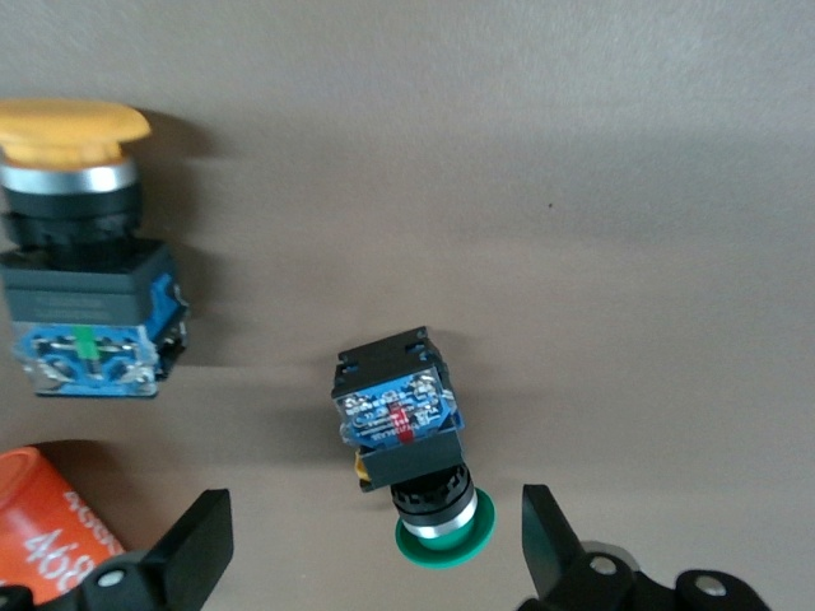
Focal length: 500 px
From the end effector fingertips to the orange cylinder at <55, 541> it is 10.8 cm.
